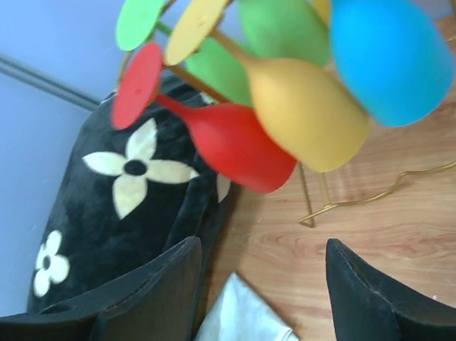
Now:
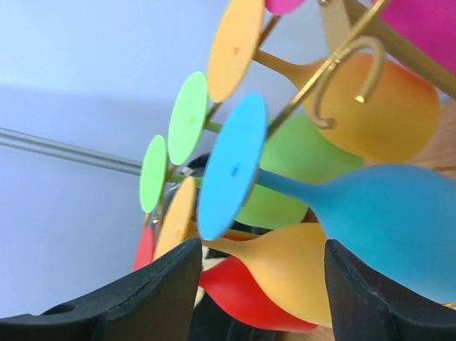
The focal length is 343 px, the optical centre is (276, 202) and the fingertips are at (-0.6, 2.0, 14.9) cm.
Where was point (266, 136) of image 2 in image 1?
out of view
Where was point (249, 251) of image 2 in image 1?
[255, 62]
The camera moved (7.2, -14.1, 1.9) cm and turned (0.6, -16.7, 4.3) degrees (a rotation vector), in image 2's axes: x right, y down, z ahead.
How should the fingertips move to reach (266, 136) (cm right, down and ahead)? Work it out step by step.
Match in image 1: out of view, so can't triangulate
Depth by eye ~ 14.2 cm
Right of the camera = (x - centre x) * depth / focal length = (266 - 276) * 14.2 / 343 = -0.4 cm
Down from the camera = (y - centre y) * depth / focal length = (136 - 202) * 14.2 / 343 = -2.7 cm
Offset = (right, down, depth) - fingertips = (-0.4, -2.7, 14.2) - (-0.6, 2.0, 14.9) = (0.2, -4.7, -0.7) cm
Is that point where the fingertips would close? no
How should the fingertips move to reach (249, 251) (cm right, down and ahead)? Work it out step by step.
Match in image 1: (255, 62)
Lens distortion: small
Corrected for the turn = (255, 62) rotated by (-0.6, 16.7, -4.3) degrees = (346, 62)
Parallax in y = 62 - 251 = -189 px
Pixels from centre = 62 - 202 = -140 px
Depth = (focal length * move down - pixels from centre * move ahead) / parallax = (343 * (-14.1) - (-140) * 1.9) / (-189) = (-4836.3 - (-266)) / (-189) = -4570.3 / (-189) = 24.2 cm
Right of the camera = (x - centre x) * depth / focal length = (249 - 276) * 24.2 / 343 = -1.9 cm
Down from the camera = (y - centre y) * depth / focal length = (251 - 202) * 24.2 / 343 = 3.5 cm
Offset = (right, down, depth) - fingertips = (-1.9, 3.5, 24.2) - (-0.6, 2.0, 14.9) = (-1.3, 1.5, 9.3) cm
Is that point where the fingertips would close? no
